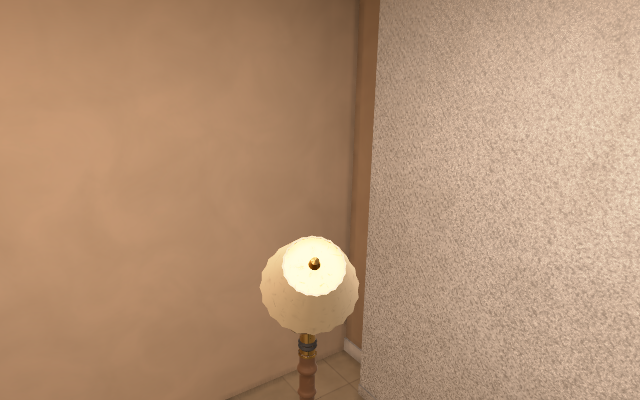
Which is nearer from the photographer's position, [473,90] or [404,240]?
[473,90]

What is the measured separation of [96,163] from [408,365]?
184.2 centimetres

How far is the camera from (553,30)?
163.0 cm

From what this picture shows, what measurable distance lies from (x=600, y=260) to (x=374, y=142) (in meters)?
1.194

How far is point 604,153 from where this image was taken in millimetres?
1561

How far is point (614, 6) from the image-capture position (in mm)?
1466

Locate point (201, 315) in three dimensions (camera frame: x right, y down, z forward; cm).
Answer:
(-65.4, 63.8, 266.3)

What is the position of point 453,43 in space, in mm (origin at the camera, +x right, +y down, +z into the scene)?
(547, -641, 1976)

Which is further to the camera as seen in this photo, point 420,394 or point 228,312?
point 228,312

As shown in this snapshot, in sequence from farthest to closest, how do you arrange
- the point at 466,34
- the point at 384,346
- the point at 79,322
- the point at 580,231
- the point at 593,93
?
the point at 384,346 > the point at 79,322 > the point at 466,34 > the point at 580,231 > the point at 593,93

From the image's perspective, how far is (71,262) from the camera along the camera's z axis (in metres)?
2.192

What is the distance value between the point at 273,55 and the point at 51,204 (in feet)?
4.135

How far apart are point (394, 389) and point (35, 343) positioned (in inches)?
72.05

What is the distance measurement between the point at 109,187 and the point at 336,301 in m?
1.623

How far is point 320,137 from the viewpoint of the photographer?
2.794 metres

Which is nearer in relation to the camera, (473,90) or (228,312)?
(473,90)

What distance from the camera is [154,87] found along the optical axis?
7.185 feet

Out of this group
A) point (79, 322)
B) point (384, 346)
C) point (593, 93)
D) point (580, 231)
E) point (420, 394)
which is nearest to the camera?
point (593, 93)

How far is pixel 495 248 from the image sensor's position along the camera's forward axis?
1.975 metres

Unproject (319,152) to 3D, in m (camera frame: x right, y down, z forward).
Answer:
(-0.003, -0.278, 2.820)

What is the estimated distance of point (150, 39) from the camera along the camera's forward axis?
2125 mm

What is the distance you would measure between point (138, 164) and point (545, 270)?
5.892ft

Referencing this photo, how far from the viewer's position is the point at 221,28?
2291 mm
